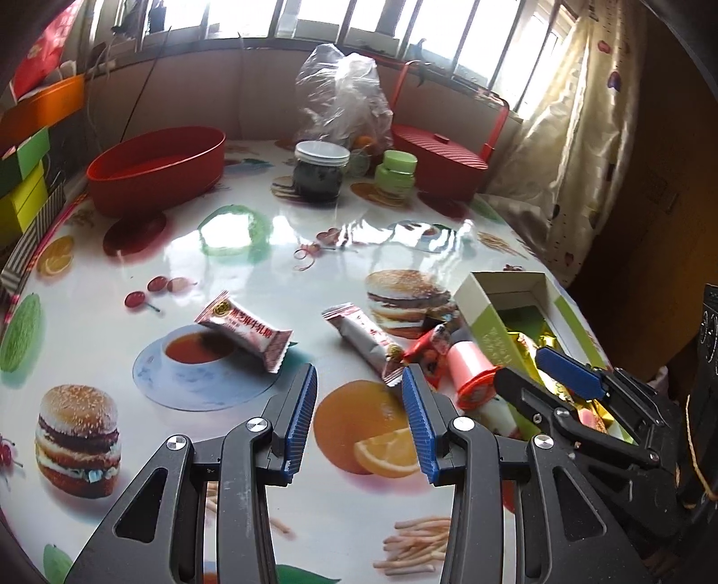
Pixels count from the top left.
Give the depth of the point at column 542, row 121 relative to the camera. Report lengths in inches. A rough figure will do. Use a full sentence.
From the viewpoint of this photo, the point at column 542, row 121 is 21 inches away.
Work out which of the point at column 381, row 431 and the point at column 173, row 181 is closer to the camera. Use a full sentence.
Comparing the point at column 381, row 431 and the point at column 173, row 181, the smaller distance from the camera belongs to the point at column 381, row 431.
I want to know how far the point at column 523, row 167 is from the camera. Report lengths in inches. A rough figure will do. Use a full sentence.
The scene depth at the point at column 523, row 167 is 25 inches.
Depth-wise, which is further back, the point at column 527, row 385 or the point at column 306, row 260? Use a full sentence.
In this photo, of the point at column 527, row 385 and the point at column 306, row 260, the more distant one is the point at column 306, row 260.
